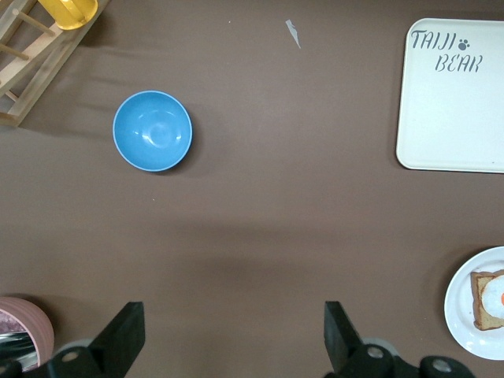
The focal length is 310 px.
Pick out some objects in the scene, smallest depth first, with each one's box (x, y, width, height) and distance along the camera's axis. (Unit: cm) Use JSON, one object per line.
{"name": "wooden rack", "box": [0, 0, 109, 127], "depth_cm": 52.7}
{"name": "pink container", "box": [0, 297, 54, 69], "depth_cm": 53.9}
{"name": "white paper scrap", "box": [286, 20, 15, 29], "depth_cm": 54.3}
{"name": "blue bowl", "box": [113, 91, 79, 81], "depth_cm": 54.9}
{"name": "white plate", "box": [396, 19, 108, 153], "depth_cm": 55.5}
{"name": "bread slice", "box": [470, 269, 34, 62], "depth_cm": 57.3}
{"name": "white plate", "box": [444, 246, 60, 114], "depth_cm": 58.1}

